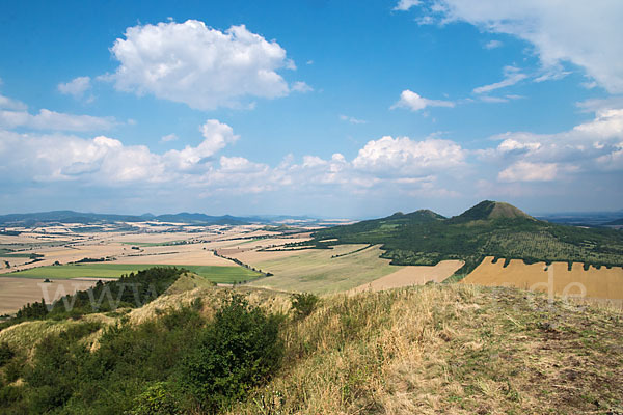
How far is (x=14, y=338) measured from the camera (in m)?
19.8

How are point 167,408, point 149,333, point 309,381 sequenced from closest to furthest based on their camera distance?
point 309,381
point 167,408
point 149,333

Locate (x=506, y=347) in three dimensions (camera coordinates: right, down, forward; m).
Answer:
(4.49, 3.22, 7.28)

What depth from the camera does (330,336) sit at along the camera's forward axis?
10133 mm

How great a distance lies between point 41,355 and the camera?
712 inches

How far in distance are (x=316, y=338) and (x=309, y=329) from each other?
1248 mm

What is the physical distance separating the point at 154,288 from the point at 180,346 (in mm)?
22816

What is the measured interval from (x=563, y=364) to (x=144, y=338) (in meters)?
18.9

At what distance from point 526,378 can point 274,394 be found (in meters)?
5.03

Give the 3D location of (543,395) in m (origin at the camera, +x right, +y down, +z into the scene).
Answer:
(3.83, 3.11, 5.20)

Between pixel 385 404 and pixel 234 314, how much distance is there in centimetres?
578

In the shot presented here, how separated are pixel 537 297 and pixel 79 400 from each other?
19.2 metres

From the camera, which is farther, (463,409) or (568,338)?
(568,338)

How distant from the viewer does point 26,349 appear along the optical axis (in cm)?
1942

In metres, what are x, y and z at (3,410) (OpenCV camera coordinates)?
(-13.95, 9.20, 14.28)

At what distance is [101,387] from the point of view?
46.0 ft

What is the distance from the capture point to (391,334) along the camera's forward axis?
8.36 meters

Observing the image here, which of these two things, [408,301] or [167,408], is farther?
[408,301]

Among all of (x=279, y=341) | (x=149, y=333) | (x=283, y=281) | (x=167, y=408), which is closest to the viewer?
(x=167, y=408)

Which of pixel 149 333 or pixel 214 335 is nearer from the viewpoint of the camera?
pixel 214 335

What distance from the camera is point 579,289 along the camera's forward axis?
5269cm

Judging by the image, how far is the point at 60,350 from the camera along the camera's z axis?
718 inches

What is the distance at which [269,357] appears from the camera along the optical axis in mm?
9359
